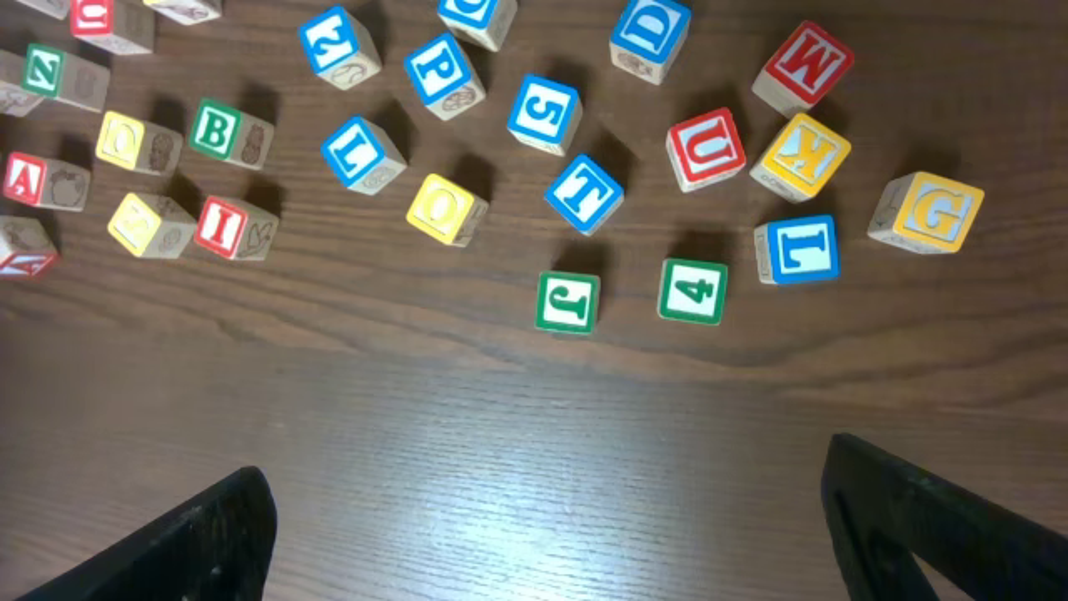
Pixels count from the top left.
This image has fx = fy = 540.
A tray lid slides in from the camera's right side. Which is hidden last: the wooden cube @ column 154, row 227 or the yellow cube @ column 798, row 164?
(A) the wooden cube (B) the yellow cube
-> A
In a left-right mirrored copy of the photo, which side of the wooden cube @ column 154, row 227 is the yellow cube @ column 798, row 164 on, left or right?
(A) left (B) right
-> A
